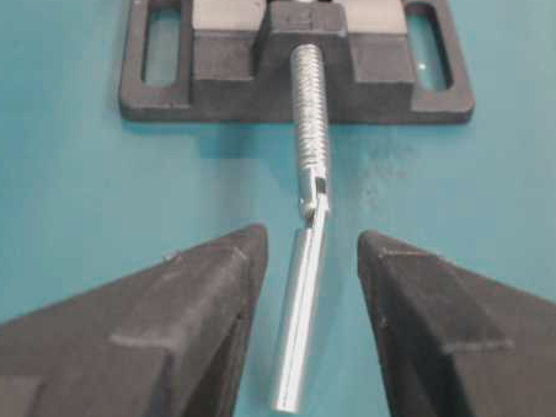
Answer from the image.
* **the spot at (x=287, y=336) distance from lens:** 0.265m
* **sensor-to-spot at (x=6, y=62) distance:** 0.378m
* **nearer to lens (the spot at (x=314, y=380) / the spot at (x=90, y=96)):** the spot at (x=314, y=380)
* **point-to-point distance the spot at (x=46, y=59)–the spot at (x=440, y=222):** 0.203m
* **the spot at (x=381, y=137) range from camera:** 0.364m
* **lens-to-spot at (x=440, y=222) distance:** 0.335m
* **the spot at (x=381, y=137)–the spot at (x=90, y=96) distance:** 0.137m
